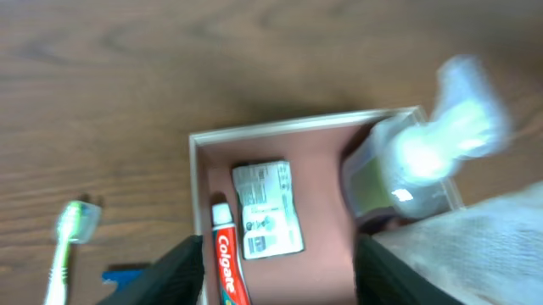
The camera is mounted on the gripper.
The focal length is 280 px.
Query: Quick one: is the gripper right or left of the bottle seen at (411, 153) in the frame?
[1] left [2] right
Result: 1
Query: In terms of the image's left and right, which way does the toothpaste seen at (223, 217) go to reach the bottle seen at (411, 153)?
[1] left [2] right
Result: 2
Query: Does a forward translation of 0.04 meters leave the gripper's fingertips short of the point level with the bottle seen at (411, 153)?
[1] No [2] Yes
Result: 2
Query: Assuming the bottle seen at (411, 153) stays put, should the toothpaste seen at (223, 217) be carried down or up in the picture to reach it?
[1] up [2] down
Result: 1
